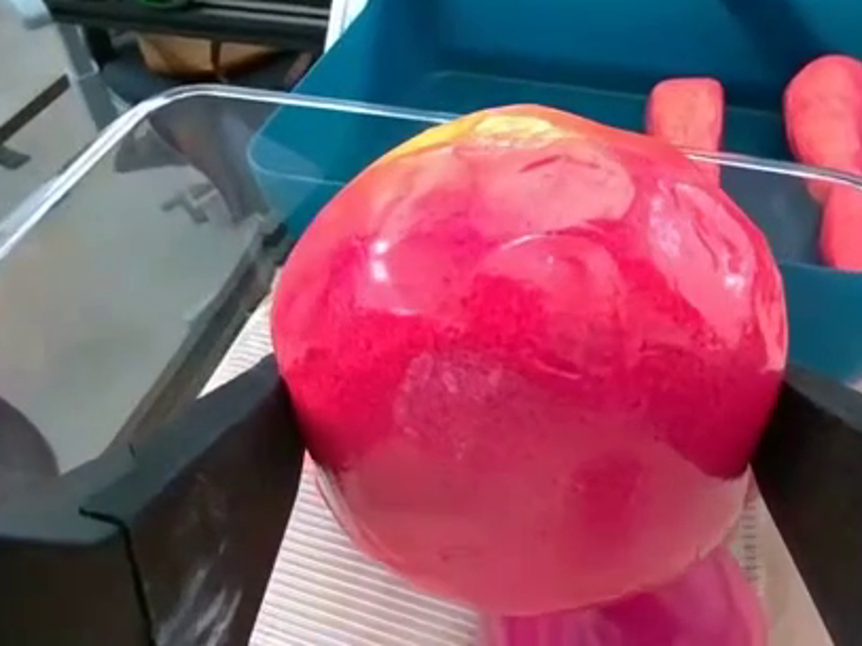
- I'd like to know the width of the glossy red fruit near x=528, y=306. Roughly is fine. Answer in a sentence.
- The estimated width of the glossy red fruit near x=528, y=306 is 67 mm.
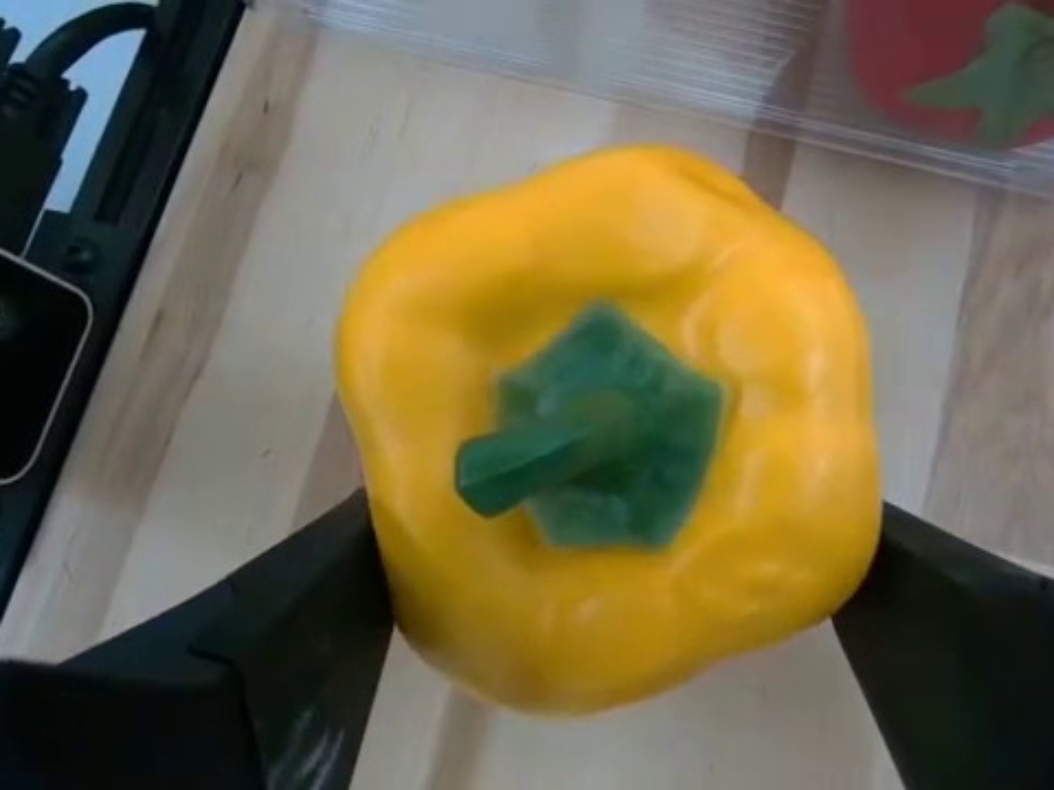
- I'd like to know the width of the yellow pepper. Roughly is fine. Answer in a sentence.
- The estimated width of the yellow pepper is 60 mm.
